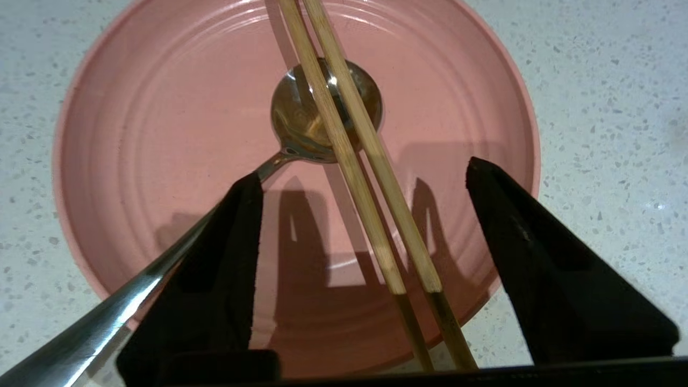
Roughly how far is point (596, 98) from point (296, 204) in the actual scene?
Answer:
Around 17.4 cm, point to point.
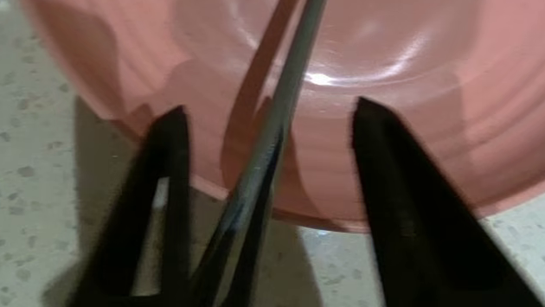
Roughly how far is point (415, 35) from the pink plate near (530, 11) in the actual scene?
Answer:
Around 3.6 cm, point to point.
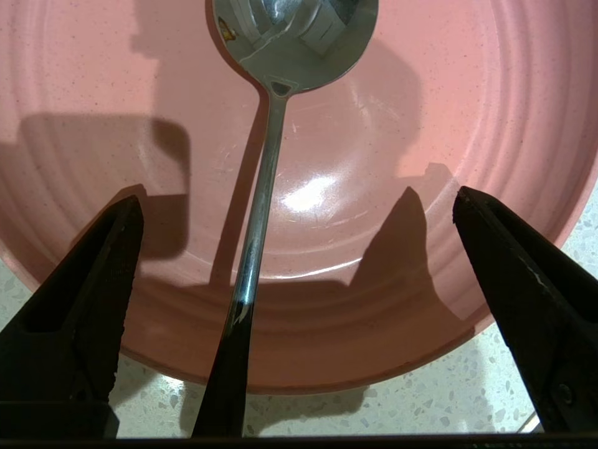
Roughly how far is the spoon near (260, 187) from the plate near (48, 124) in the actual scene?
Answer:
Around 6.5 cm, point to point.
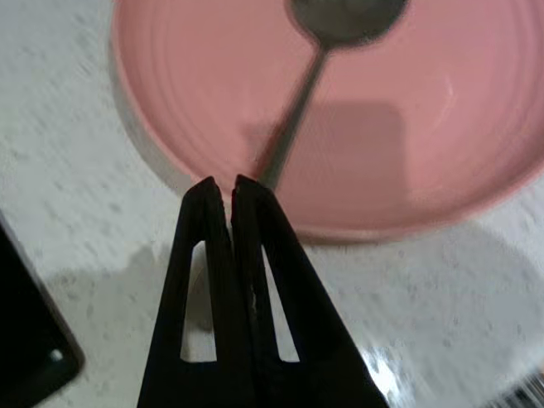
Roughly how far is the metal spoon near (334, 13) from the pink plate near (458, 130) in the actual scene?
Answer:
Around 7.4 cm, point to point.
